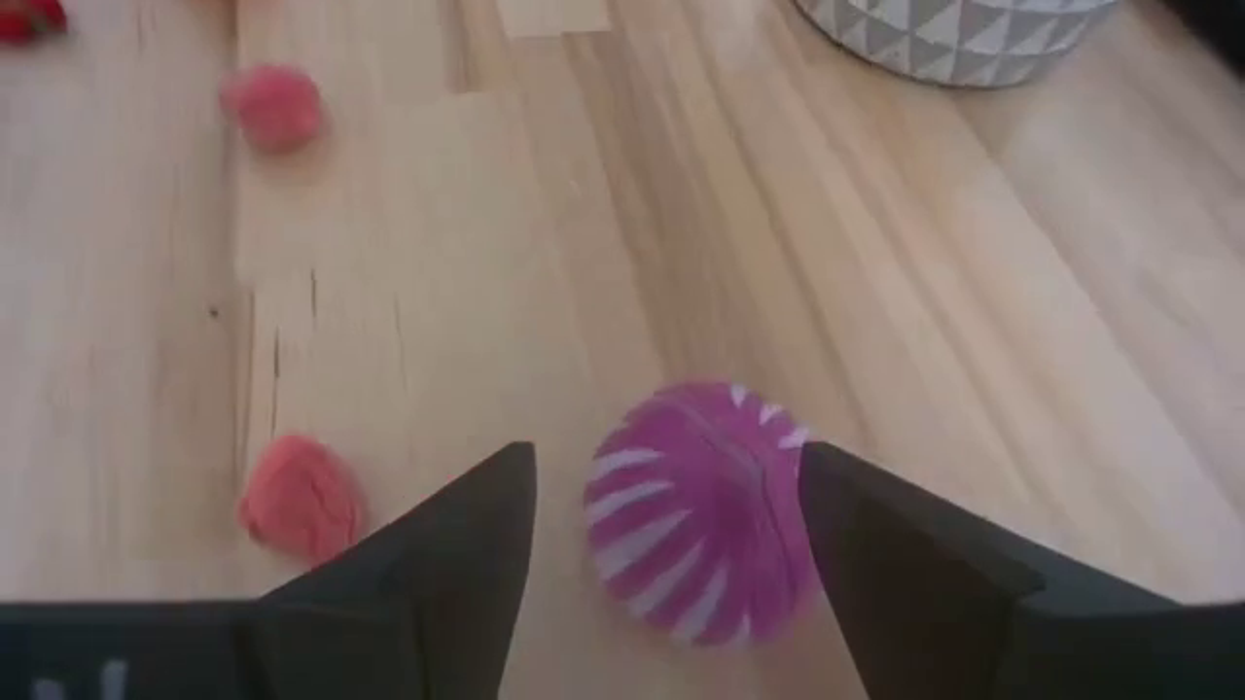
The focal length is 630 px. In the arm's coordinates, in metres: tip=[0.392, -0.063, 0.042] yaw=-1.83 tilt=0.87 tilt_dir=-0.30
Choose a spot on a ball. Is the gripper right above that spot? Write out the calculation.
Ball: pixel (697, 535)
Spot straight below the gripper: (664, 495)
Gap right in the picture: about 0.006 m
Gap up in the picture: about -0.008 m
Picture right, in the arm's axes = (cos(yaw), sin(yaw)) = (cos(-1.83), sin(-1.83)) = (-0.256, -0.967)
Picture up, in the arm's axes = (-sin(yaw), cos(yaw)) = (0.967, -0.256)
Move = gap right * picture right + gap up * picture up = 0.006 * (-0.256, -0.967) + (-0.008) * (0.967, -0.256) = (-0.009, -0.004) m
Target = tip + move = (0.392, -0.063) + (-0.009, -0.004) = (0.383, -0.067) m
Distance to move = sqrt((-0.009)^2 + (-0.004)^2) = 0.010 m
Lined up (within 0.02 m)? 0.010 < 0.02, so yes
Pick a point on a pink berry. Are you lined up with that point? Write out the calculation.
Pink berry: pixel (269, 96)
Spot straight below the gripper: (664, 495)
Gap right in the picture: about -0.116 m
Gap up in the picture: about 0.125 m
Picture right, in the arm's axes = (cos(yaw), sin(yaw)) = (cos(-1.83), sin(-1.83)) = (-0.256, -0.967)
Picture up, in the arm's axes = (-sin(yaw), cos(yaw)) = (0.967, -0.256)
Move = gap right * picture right + gap up * picture up = -0.116 * (-0.256, -0.967) + 0.125 * (0.967, -0.256) = (0.151, 0.080) m
Target = tip + move = (0.392, -0.063) + (0.151, 0.080) = (0.543, 0.017) m
Distance to move = sqrt(0.151^2 + 0.080^2) = 0.171 m
Lined up (within 0.02 m)? 0.171 >= 0.02, so no
